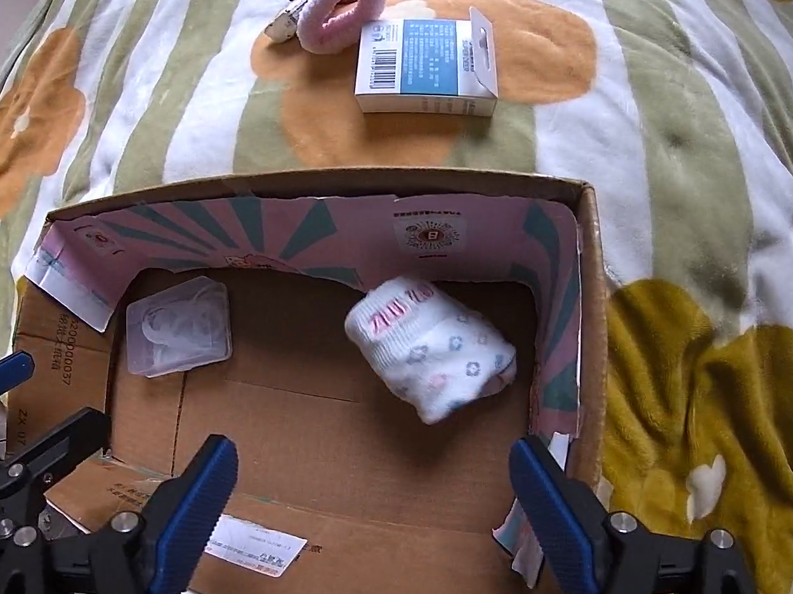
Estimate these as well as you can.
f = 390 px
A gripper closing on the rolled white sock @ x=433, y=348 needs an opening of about 68 millimeters.
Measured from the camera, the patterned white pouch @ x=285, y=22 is 221 millimeters away.
